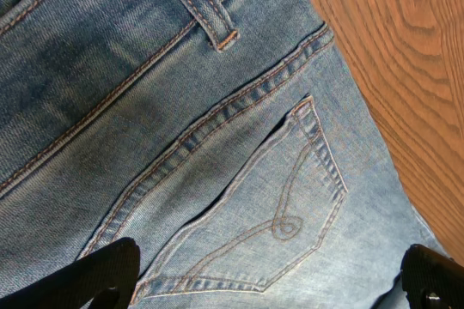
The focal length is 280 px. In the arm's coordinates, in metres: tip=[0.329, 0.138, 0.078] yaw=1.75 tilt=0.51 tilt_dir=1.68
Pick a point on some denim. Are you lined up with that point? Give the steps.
Denim: at (190, 142)
Where the gripper would land: (198, 153)
Offset right in the picture ≈ -0.004 m
Offset up in the picture ≈ 0.008 m
Picture right, in the arm's axes = (cos(yaw), sin(yaw)) = (cos(1.75), sin(1.75)) = (-0.178, 0.984)
Picture up, in the arm's axes = (-sin(yaw), cos(yaw)) = (-0.984, -0.178)
Move = offset right · picture right + offset up · picture up = -0.004 · (-0.178, 0.984) + 0.008 · (-0.984, -0.178) = (-0.007, -0.005) m
Target = tip + move = (0.329, 0.138) + (-0.007, -0.005) = (0.322, 0.133) m
Length of the move = √((-0.007)² + (-0.005)²) = 0.009 m
Lined up (within 0.02 m)? 0.009 < 0.02, so yes
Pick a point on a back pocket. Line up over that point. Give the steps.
Back pocket: at (232, 252)
Where the gripper would land: (198, 153)
Offset right in the picture ≈ 0.013 m
Offset up in the picture ≈ -0.083 m
Picture right, in the arm's axes = (cos(yaw), sin(yaw)) = (cos(1.75), sin(1.75)) = (-0.178, 0.984)
Picture up, in the arm's axes = (-sin(yaw), cos(yaw)) = (-0.984, -0.178)
Move = offset right · picture right + offset up · picture up = 0.013 · (-0.178, 0.984) + (-0.083) · (-0.984, -0.178) = (0.079, 0.028) m
Target = tip + move = (0.329, 0.138) + (0.079, 0.028) = (0.408, 0.166) m
Length of the move = √(0.079² + 0.028²) = 0.084 m
Lined up already (within 0.02 m)? 0.084 ≥ 0.02, so no
